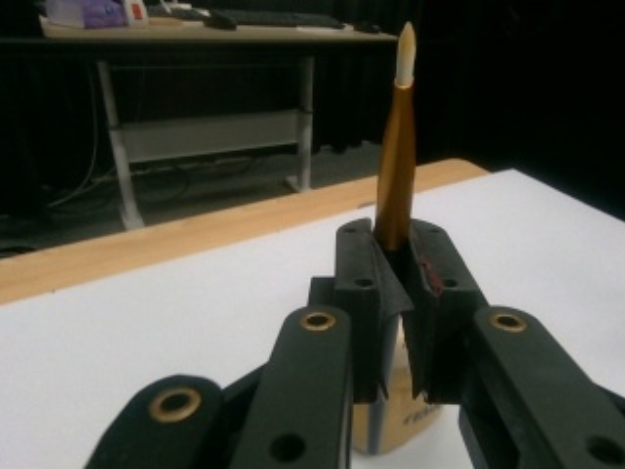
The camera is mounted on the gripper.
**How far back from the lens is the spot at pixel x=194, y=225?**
48.4 cm.

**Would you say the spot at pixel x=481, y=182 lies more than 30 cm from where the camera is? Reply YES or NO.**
YES.

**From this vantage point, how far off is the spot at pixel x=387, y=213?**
10.2 cm.

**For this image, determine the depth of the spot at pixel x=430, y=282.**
8.1 cm.

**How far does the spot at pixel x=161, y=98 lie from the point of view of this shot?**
160.1 cm.

